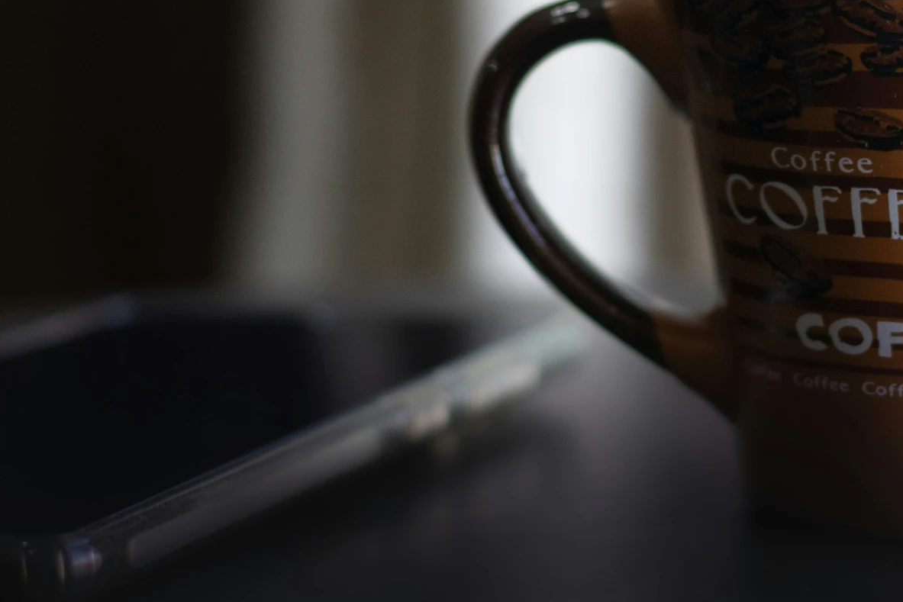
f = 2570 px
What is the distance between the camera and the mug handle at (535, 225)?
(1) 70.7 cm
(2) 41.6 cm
(2)

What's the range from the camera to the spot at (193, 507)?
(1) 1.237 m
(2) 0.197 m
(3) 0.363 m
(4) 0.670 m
(3)

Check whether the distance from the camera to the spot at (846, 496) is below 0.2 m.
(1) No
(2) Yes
(1)

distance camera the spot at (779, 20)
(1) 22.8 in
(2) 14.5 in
(2)

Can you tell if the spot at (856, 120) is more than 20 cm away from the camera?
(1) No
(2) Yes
(2)

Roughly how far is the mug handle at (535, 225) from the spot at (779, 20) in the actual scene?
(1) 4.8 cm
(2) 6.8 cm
(2)

